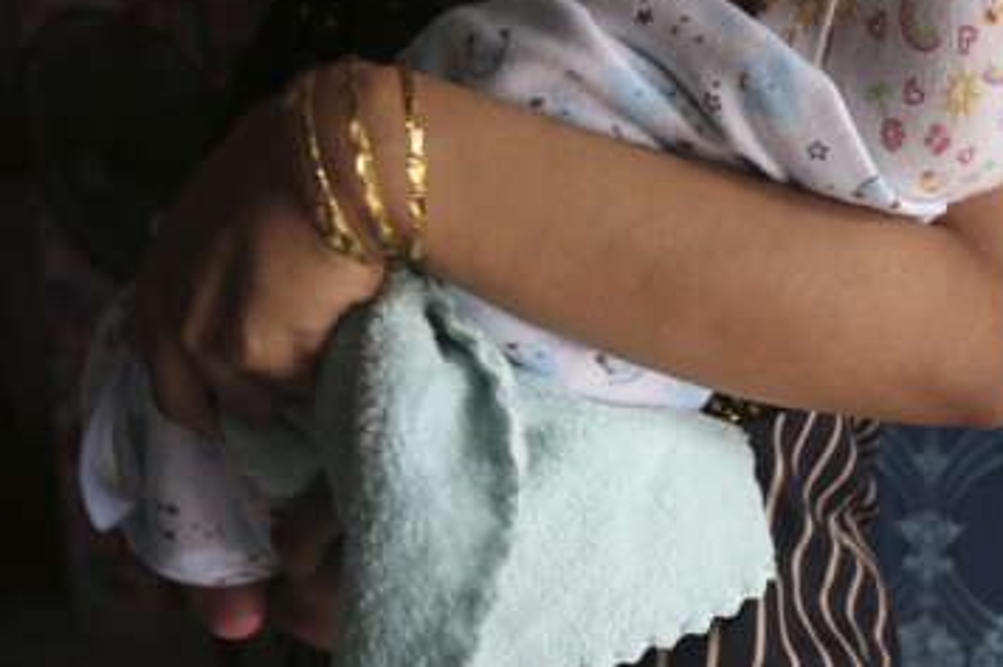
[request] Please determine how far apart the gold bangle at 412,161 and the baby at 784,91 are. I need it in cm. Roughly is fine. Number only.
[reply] 14
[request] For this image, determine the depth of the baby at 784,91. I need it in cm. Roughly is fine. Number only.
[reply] 72
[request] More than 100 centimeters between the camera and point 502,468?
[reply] No.
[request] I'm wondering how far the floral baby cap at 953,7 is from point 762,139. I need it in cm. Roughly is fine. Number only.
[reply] 8
